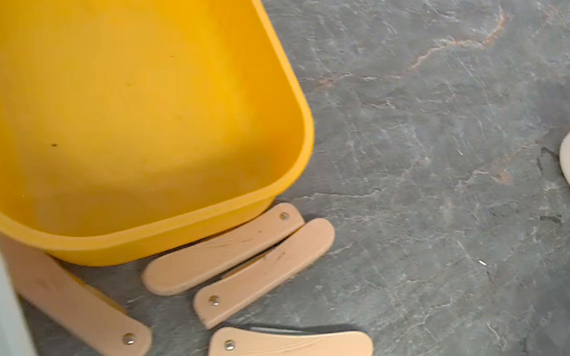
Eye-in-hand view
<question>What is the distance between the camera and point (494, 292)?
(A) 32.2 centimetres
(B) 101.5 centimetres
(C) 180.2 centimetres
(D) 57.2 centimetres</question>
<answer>(A)</answer>
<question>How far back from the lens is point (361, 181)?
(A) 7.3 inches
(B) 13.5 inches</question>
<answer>(B)</answer>
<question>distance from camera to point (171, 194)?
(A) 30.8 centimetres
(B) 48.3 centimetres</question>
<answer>(A)</answer>
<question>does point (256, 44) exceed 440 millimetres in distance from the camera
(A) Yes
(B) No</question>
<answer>(B)</answer>
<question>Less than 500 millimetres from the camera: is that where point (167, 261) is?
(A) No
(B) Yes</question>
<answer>(B)</answer>
